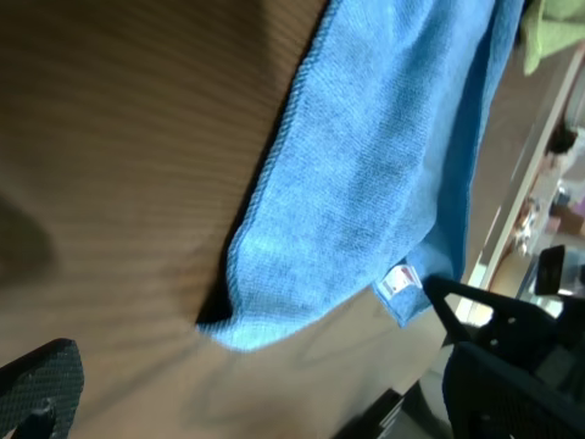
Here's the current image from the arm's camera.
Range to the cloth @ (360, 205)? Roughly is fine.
23 centimetres

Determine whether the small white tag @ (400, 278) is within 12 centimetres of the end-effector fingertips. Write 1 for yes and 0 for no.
0

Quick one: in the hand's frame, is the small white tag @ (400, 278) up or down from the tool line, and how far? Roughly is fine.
11 centimetres down

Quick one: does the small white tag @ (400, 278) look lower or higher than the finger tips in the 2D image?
higher

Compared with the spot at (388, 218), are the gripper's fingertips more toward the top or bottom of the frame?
bottom

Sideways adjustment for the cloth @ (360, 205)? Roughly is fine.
6 centimetres to the right

